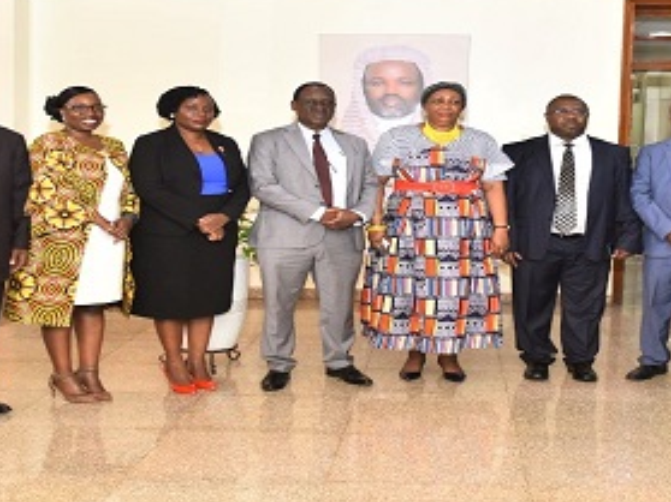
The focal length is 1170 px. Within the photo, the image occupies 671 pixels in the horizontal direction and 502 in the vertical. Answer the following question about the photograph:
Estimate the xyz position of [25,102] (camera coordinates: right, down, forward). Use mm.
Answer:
(-2379, -1154, 9169)

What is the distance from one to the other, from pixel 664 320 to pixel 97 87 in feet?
16.6

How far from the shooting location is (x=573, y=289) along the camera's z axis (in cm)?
598

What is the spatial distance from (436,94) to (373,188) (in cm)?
57

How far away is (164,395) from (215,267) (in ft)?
2.31

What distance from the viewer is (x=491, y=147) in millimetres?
5804

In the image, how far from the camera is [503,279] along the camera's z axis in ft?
29.7

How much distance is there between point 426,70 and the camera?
894 centimetres

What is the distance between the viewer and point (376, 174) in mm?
5840

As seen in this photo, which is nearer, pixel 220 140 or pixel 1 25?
pixel 220 140

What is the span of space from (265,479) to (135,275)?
1.51m

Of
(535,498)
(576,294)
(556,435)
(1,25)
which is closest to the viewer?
(535,498)

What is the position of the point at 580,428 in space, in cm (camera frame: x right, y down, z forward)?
(108, 78, 515)

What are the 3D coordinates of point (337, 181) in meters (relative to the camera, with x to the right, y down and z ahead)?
(0.01, -0.34, 5.77)

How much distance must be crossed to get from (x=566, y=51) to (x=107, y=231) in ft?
15.5

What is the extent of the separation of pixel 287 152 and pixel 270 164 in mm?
100

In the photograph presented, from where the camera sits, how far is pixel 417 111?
29.3 feet

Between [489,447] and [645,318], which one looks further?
[645,318]

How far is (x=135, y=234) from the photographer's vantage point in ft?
18.1

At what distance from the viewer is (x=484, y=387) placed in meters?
5.95

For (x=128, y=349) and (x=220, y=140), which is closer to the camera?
(x=220, y=140)

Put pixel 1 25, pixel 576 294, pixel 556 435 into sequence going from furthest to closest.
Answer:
pixel 1 25 > pixel 576 294 > pixel 556 435

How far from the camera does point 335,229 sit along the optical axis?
5.74 metres
